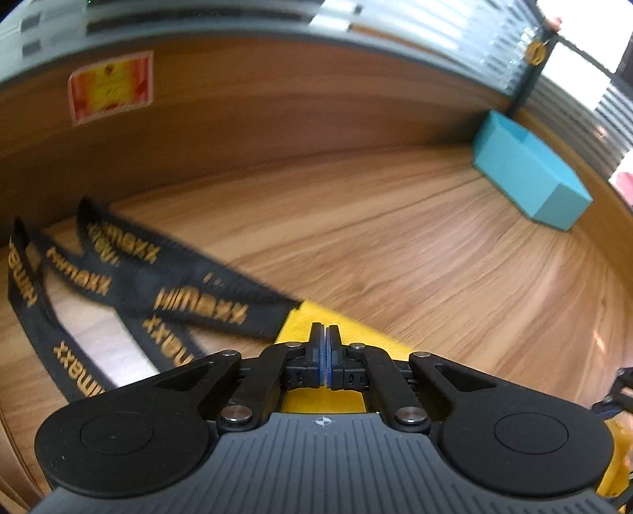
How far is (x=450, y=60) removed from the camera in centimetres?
32.8

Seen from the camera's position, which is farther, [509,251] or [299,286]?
[509,251]

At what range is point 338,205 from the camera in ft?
0.871

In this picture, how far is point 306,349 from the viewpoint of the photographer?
105mm

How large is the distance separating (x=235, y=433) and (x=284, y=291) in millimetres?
142

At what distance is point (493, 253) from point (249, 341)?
0.273 m

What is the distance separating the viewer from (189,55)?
16.2cm

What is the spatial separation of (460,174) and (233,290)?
37.6 cm

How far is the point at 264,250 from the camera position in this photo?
8.32 inches

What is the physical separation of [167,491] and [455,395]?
0.219 ft

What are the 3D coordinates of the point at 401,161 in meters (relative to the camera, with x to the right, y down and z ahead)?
(0.108, -0.134, 0.361)

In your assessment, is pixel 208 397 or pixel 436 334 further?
pixel 436 334

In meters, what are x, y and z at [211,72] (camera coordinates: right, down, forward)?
(-0.086, -0.150, 0.184)

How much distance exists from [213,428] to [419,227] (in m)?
0.265

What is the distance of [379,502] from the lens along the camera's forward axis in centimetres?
3.5

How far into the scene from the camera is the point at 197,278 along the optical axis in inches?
6.88

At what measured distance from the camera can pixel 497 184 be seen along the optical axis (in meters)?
0.409

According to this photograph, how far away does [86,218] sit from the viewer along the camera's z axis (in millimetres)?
182

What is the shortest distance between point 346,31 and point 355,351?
300 mm

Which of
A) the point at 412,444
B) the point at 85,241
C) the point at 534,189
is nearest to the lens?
the point at 412,444

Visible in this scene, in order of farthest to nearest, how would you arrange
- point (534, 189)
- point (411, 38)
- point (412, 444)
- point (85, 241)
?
point (534, 189) → point (411, 38) → point (85, 241) → point (412, 444)

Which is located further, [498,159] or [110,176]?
[498,159]

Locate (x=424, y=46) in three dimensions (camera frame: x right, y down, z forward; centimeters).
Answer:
(13.7, -28.6, 28.9)
